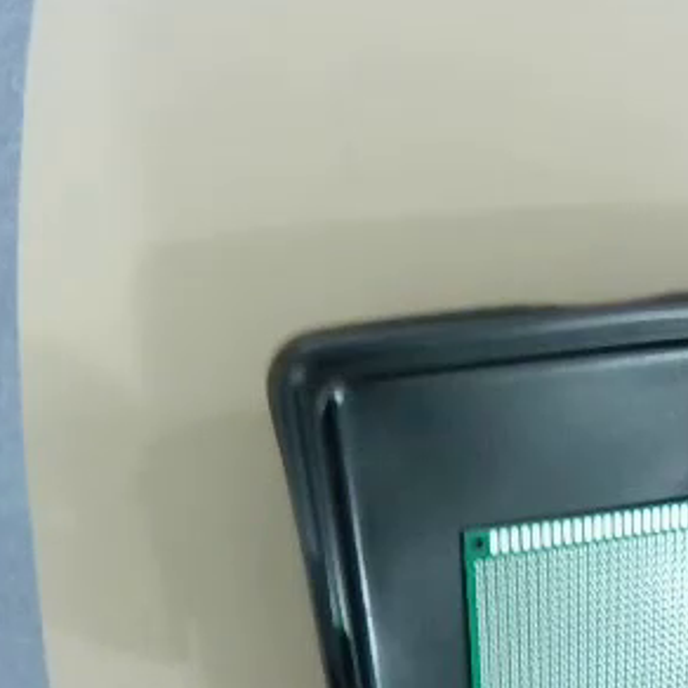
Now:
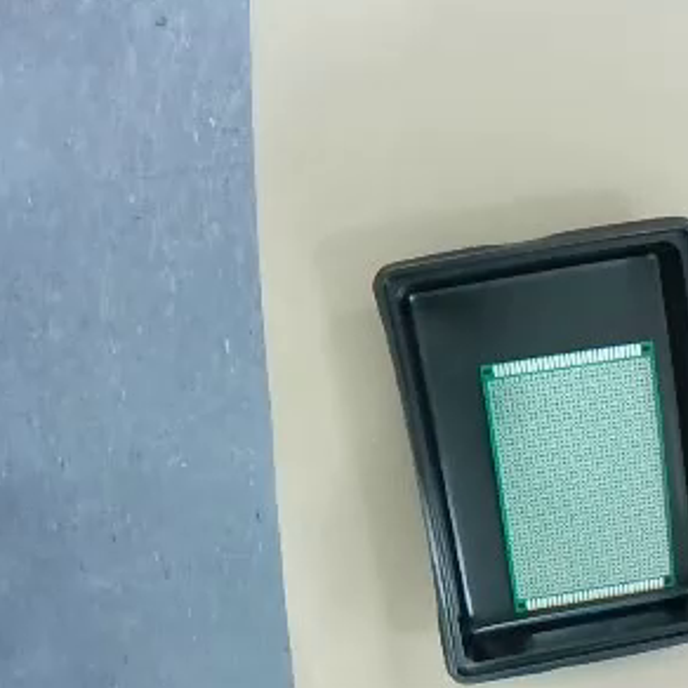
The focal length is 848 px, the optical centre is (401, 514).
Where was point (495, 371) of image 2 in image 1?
[494, 542]
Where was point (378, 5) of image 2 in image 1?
out of view
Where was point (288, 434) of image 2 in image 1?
[80, 647]
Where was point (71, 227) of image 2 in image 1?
out of view
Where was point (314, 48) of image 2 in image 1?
out of view
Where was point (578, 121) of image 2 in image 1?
[684, 71]
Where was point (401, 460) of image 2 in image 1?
out of view
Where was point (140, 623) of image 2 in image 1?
out of view
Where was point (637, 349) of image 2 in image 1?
out of view
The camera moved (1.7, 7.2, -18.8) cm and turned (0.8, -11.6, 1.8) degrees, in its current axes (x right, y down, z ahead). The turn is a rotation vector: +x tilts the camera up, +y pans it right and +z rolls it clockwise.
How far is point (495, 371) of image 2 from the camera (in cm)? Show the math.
In image 1: (494, 542)
Lens distortion: small
Without the rotation = (494, 542) rotated by (-0.8, 11.6, -1.8) degrees = (675, 550)
Shift in x = 675 - 495 = 180 px
Pixels from centre = 675 - 401 = 274 px
Depth = (focal length * move right - pixels from centre * move ahead) / shift = (848 * 1.7 - 274 * (-18.8)) / 180 = (1441.6 - (-5151.2)) / 180 = 6592.8 / 180 = 36.6 cm
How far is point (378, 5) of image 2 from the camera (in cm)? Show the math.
In image 1: out of view, so can't triangulate
Estimated depth ≈ 33.1 cm
